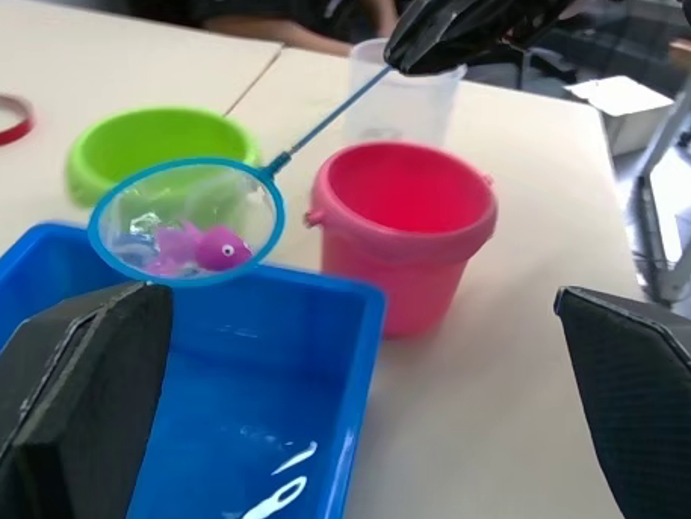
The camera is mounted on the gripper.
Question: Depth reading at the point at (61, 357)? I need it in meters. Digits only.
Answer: 0.066

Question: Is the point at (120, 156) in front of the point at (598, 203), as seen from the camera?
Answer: Yes.

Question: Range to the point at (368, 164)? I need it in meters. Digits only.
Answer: 0.397

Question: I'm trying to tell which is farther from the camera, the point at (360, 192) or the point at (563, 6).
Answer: point at (360, 192)

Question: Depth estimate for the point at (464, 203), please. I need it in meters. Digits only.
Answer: 0.384

